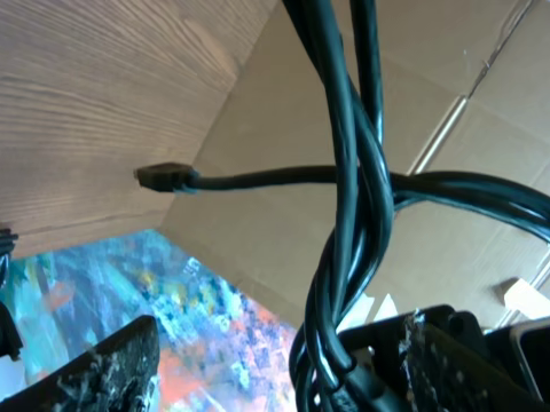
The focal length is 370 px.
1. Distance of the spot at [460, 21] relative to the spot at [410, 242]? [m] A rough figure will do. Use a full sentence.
The direct distance between the spot at [410, 242] and the spot at [460, 21] works out to 0.44 m.
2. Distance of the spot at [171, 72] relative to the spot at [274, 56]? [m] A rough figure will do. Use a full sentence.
The direct distance between the spot at [274, 56] and the spot at [171, 72] works out to 0.27 m.
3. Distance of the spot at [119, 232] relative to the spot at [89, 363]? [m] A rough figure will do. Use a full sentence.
The direct distance between the spot at [89, 363] and the spot at [119, 232] works out to 0.75 m.
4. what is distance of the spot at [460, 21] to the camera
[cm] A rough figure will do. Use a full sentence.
The distance between the lens and the spot at [460, 21] is 70 cm.
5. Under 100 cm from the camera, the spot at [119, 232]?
Yes.
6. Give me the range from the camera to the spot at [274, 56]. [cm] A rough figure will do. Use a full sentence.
The camera sees the spot at [274, 56] at a depth of 80 cm.
